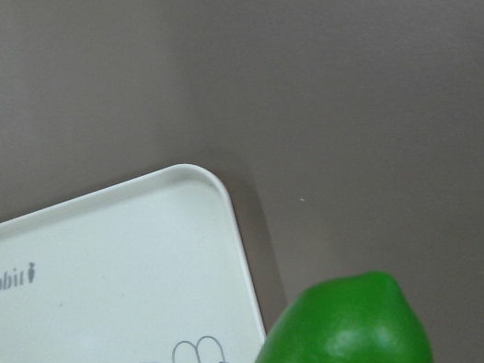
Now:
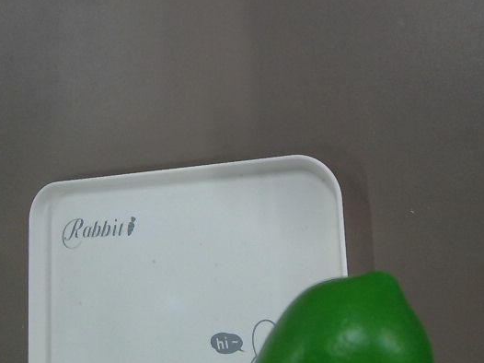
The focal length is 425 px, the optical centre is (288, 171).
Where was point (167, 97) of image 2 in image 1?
[41, 129]
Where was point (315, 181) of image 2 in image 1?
[202, 187]
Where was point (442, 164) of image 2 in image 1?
[320, 145]
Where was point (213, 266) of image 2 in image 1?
[120, 297]
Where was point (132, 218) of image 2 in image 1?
[31, 264]
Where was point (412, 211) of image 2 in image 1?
[301, 199]
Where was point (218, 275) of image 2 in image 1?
[127, 306]
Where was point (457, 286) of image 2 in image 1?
[358, 267]
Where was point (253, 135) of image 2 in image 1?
[133, 153]
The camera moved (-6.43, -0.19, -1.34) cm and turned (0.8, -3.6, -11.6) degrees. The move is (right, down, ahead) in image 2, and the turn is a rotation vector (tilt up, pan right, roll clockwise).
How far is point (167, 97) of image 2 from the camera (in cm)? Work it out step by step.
In image 1: (41, 129)
Lens distortion: small
Corrected for the turn = (41, 129) rotated by (-0.8, 3.6, 11.6) degrees = (88, 92)
Disparity in x = 88 - 167 = -79 px
Pixels from centre = 88 - 288 = -200 px
Depth = (focal length · move right - pixels from centre · move ahead) / disparity = (425 · (-6.43) - (-200) · (-1.34)) / (-79) = (-2732.75 - 268) / (-79) = -3000.75 / (-79) = 38.0 cm
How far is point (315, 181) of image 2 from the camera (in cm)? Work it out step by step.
In image 1: (202, 187)
Lens distortion: small
Corrected for the turn = (202, 187) rotated by (-0.8, 3.6, 11.6) degrees = (227, 178)
Disparity in x = 227 - 315 = -88 px
Pixels from centre = 227 - 288 = -61 px
Depth = (focal length · move right - pixels from centre · move ahead) / disparity = (425 · (-6.43) - (-61) · (-1.34)) / (-88) = (-2732.75 - 81.74) / (-88) = -2814.49 / (-88) = 32.0 cm
